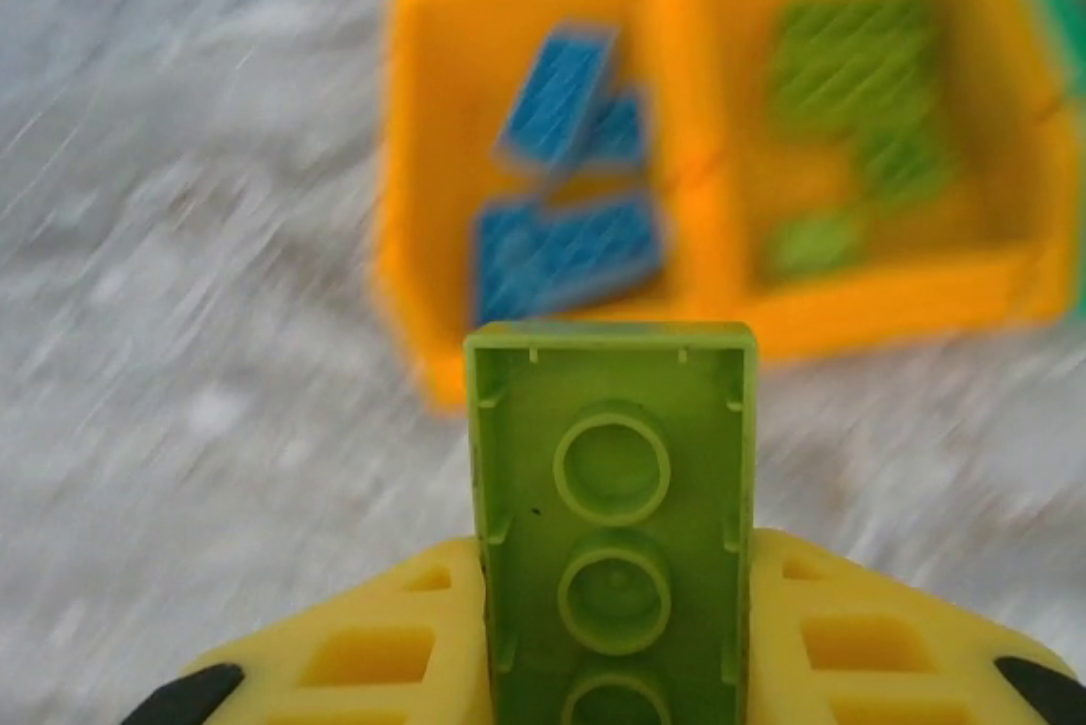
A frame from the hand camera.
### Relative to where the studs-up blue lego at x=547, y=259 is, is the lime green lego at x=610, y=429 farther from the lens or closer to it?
closer

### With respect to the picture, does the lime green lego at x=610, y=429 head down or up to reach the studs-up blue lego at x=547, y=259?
up

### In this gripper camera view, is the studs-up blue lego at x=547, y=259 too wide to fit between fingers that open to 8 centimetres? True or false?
false

